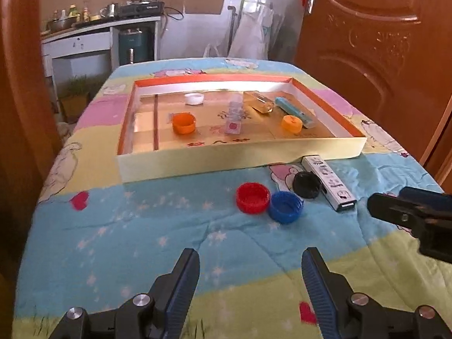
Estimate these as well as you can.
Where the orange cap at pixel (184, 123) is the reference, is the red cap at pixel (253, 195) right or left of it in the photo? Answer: right
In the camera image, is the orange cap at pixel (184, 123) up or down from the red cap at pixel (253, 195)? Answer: up
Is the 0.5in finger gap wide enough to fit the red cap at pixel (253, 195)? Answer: No.
